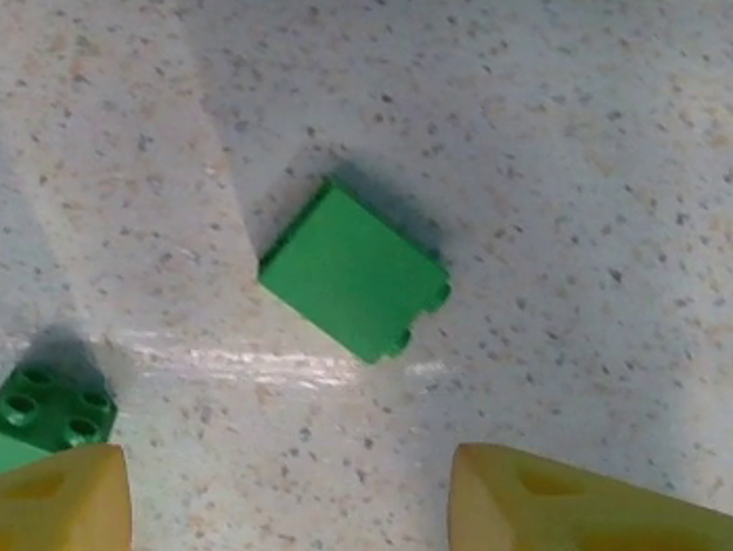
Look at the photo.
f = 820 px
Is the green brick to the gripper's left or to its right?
right
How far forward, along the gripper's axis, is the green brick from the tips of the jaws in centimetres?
10.6
